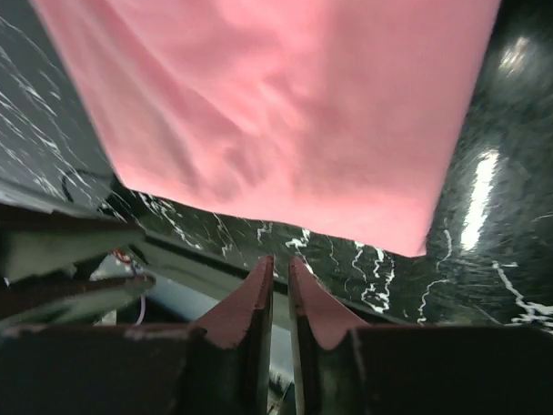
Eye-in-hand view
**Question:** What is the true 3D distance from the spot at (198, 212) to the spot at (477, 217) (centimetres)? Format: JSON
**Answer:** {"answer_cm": 22.7}

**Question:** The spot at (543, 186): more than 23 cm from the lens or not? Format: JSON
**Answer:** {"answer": false}

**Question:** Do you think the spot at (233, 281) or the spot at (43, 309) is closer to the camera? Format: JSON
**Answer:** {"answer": "spot at (43, 309)"}

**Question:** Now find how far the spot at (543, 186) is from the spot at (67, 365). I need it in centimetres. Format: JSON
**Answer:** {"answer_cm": 16.4}

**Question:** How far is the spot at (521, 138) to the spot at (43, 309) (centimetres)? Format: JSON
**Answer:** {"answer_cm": 19.5}

